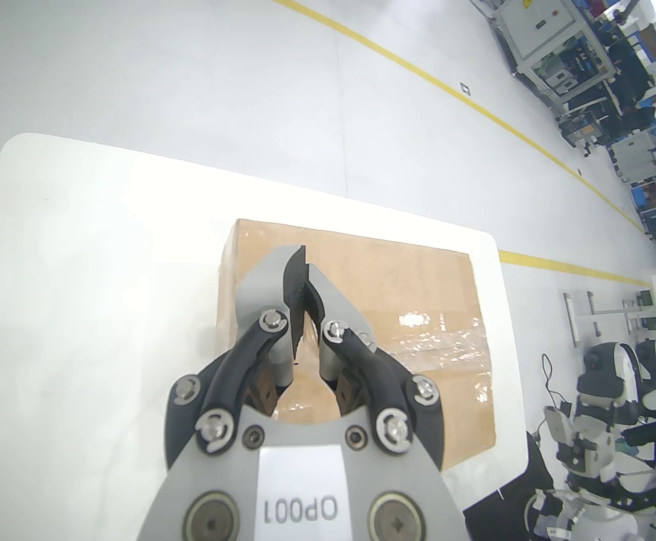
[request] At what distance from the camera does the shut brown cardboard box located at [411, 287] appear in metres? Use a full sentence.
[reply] From where the picture was taken, the shut brown cardboard box located at [411, 287] is about 0.261 meters away.
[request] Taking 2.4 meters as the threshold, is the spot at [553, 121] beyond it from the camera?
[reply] Yes
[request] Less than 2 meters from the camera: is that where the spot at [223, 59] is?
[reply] Yes
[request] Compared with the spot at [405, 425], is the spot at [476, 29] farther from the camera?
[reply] Yes
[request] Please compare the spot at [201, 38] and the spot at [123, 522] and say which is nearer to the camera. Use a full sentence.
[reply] Looking at the spot at [201, 38] and the spot at [123, 522], the camera sits closer to the spot at [123, 522].
